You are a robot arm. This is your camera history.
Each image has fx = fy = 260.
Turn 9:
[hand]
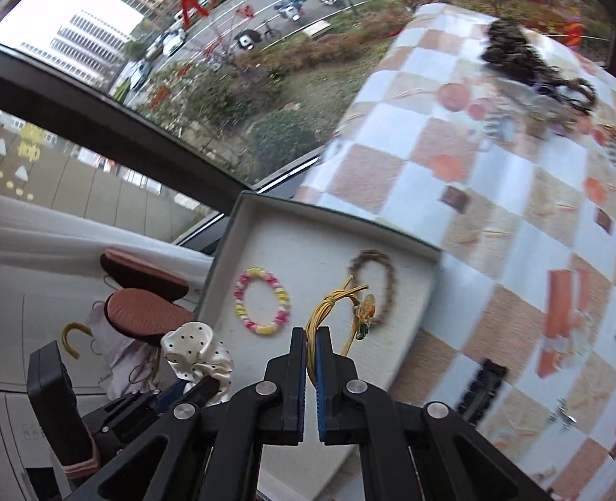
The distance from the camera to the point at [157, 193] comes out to 3392 millimeters.
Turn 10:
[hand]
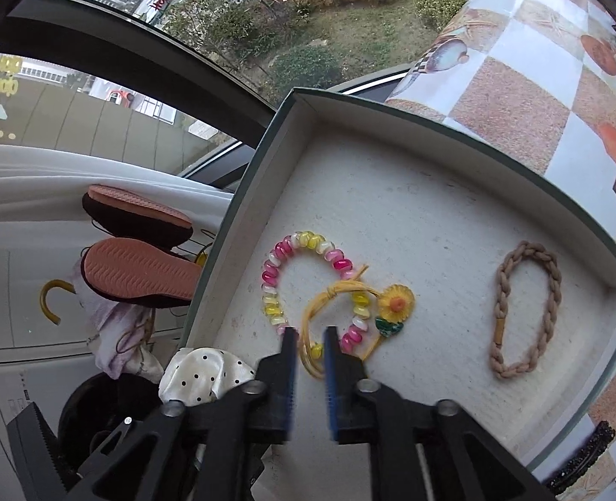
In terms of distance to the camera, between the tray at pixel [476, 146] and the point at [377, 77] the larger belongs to the point at [377, 77].
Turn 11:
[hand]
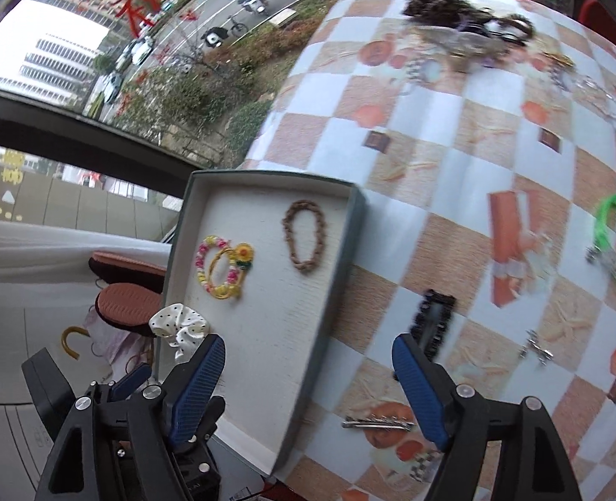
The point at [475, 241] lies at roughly 180 millimeters from the camera.
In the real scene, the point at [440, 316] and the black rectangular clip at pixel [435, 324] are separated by 8 millimeters, point to point.
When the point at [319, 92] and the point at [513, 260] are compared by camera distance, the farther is the point at [319, 92].
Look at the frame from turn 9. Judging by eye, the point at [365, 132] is 268 millimeters from the camera.
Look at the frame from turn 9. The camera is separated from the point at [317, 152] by 780 millimeters.
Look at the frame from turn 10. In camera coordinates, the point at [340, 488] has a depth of 128 millimeters.
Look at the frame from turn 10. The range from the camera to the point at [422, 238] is 123 millimeters.
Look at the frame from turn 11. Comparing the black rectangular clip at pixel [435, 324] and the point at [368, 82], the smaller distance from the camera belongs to the black rectangular clip at pixel [435, 324].
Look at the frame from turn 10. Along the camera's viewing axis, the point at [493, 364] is 96 millimeters out.
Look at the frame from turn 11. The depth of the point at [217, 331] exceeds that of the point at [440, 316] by 98 millimeters.
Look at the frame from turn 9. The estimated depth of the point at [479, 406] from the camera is 154 millimeters.
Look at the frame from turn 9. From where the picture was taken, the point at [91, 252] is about 455 millimeters away.
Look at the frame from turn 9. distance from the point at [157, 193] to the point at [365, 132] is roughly 3945 millimeters
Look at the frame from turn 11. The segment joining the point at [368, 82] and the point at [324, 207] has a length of 155 millimeters.
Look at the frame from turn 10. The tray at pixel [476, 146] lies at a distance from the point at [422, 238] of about 54 millimeters.
